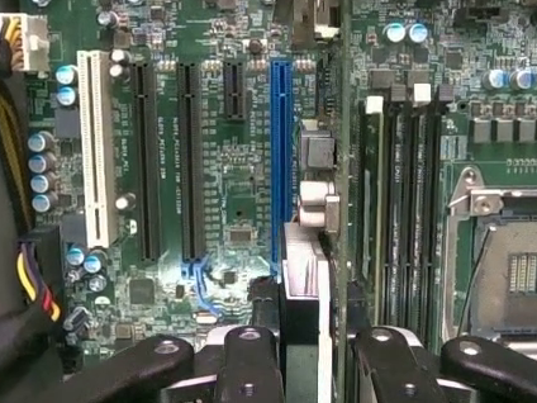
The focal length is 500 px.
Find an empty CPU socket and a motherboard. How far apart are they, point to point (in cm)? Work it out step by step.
Empty CPU socket: pixel (521, 266), depth ~ 23.6 cm
Motherboard: pixel (200, 4), depth ~ 21.9 cm
Difference in the image plane ~ 19.2 cm
Depth difference = 23.6 - 21.9 = 1.7 cm
Total distance = sqrt(difference in the image plane**2 + depth difference**2) = sqrt(19.2**2 + 1.7**2) = 19.3 cm
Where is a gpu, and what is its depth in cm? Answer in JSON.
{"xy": [304, 279], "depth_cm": 12.6}
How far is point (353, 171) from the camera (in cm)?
22.7
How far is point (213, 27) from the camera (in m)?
0.221
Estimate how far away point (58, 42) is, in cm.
22.0
